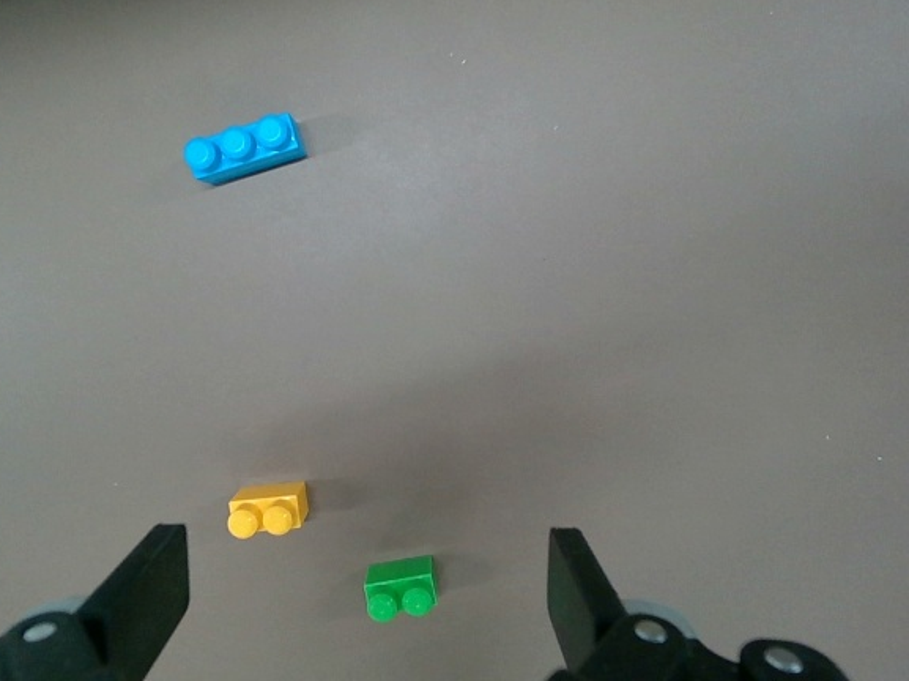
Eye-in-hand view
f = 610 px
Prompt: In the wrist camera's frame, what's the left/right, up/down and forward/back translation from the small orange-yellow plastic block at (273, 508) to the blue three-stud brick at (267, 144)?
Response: Left: 0.3 centimetres, then up: 31.4 centimetres, then back: 1.1 centimetres.

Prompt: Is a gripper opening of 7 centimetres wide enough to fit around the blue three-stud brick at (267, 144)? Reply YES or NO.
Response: YES.

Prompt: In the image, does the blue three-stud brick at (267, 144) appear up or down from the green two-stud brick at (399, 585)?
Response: Up.

